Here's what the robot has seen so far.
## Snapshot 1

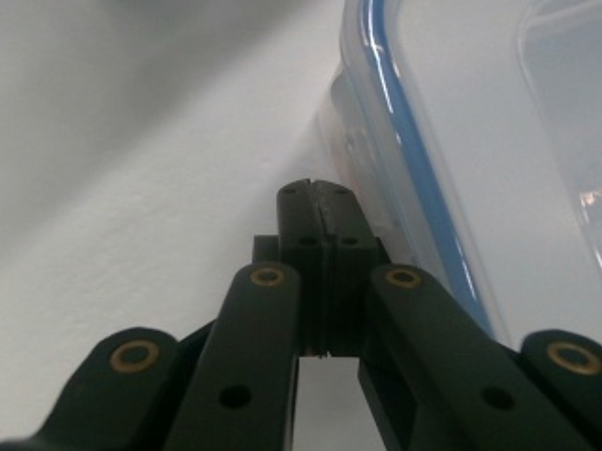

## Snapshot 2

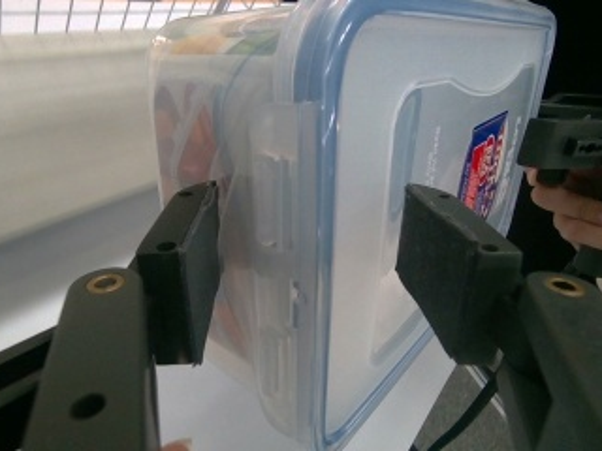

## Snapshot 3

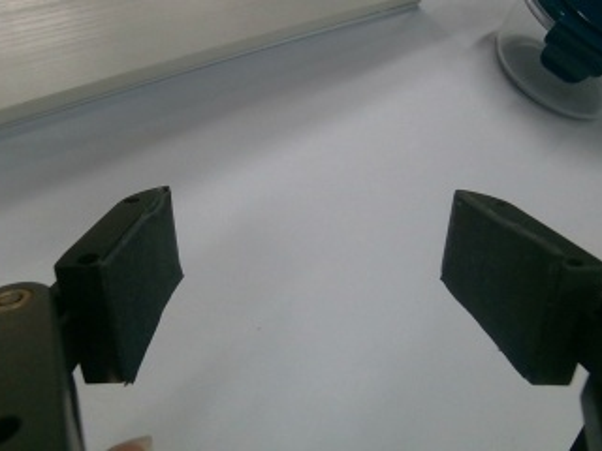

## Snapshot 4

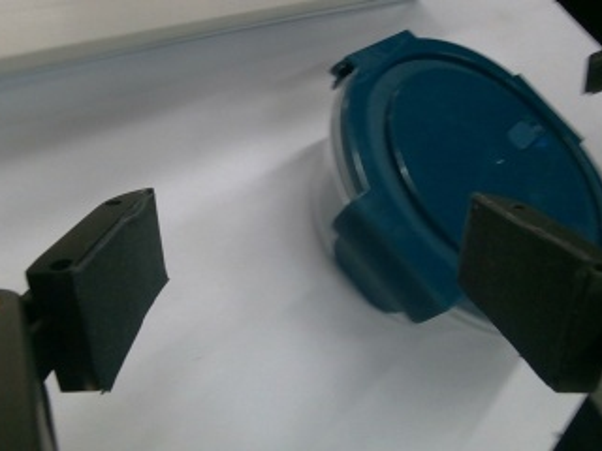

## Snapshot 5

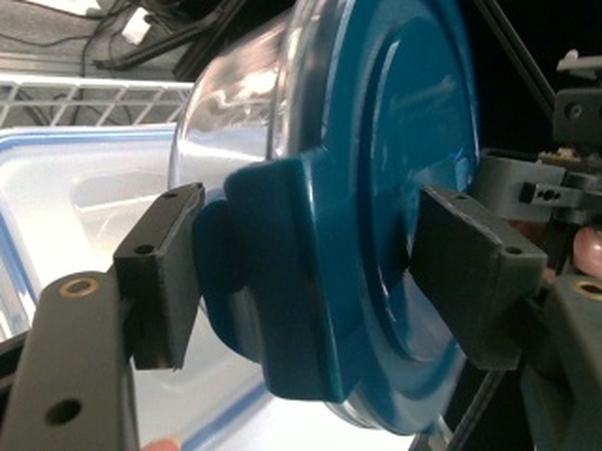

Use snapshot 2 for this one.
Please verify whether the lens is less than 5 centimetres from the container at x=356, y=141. no
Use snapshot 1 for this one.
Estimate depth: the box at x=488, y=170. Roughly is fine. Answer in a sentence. The distance from the camera to the box at x=488, y=170 comes out to 14 centimetres.
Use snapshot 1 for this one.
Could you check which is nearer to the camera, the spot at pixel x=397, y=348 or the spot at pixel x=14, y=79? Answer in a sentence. Depth-wise, of the spot at pixel x=397, y=348 and the spot at pixel x=14, y=79, the nearer is the spot at pixel x=397, y=348.
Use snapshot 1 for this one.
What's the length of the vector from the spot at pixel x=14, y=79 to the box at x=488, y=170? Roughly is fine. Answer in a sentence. The actual distance between the spot at pixel x=14, y=79 and the box at x=488, y=170 is close to 16 centimetres.
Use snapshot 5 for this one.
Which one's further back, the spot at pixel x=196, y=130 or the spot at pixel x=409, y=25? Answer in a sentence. Between the spot at pixel x=196, y=130 and the spot at pixel x=409, y=25, the greater distance from the camera belongs to the spot at pixel x=196, y=130.
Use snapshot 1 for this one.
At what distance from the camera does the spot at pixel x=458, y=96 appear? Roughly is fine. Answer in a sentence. The z-distance from the camera to the spot at pixel x=458, y=96 is 14 centimetres.
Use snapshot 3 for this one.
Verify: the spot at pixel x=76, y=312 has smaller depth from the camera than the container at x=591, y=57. yes
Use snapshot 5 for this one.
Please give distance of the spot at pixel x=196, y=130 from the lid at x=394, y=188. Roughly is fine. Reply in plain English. Straight-line distance, the spot at pixel x=196, y=130 to the lid at x=394, y=188: 8 centimetres.
